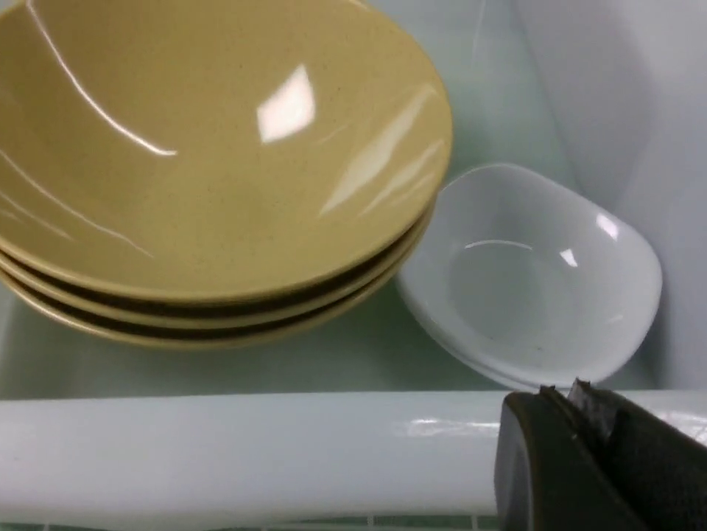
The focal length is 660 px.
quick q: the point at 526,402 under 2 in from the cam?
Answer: No.
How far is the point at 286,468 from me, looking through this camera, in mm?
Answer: Approximately 171 mm.
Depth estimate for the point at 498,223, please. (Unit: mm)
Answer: Approximately 391 mm.
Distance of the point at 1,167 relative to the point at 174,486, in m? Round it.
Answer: Approximately 0.18 m.
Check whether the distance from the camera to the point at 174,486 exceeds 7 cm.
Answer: Yes.
